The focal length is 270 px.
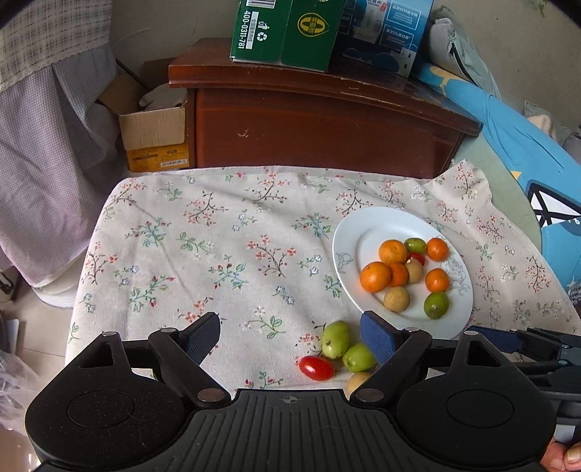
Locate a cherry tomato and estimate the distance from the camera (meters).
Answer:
(316,367), 0.213 meters

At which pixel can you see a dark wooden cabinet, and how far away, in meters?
(319, 127), 0.342 meters

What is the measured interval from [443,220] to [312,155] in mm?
251

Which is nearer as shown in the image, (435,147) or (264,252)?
(264,252)

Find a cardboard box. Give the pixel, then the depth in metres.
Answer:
[154, 139], 0.411 metres

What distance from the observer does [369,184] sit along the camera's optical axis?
16.78 inches

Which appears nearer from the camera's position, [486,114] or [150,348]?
[150,348]

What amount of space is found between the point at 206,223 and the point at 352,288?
0.184 metres

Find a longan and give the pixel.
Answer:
[356, 382]

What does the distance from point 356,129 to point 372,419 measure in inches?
14.84

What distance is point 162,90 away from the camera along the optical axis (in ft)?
1.618

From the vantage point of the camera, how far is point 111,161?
41.4cm

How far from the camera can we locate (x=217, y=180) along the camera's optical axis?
357mm

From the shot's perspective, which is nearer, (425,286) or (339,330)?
(339,330)

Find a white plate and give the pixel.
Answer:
[348, 232]

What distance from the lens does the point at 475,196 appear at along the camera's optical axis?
38.7cm

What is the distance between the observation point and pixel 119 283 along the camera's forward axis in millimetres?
236

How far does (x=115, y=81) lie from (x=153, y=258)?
442 mm

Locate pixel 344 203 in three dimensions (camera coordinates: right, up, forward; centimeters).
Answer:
(7.4, 6.6, 37.3)

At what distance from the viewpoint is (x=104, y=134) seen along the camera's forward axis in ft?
1.167

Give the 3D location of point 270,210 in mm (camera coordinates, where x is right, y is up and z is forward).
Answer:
(-27, 51, 338)

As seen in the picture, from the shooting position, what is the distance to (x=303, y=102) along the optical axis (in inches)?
12.09
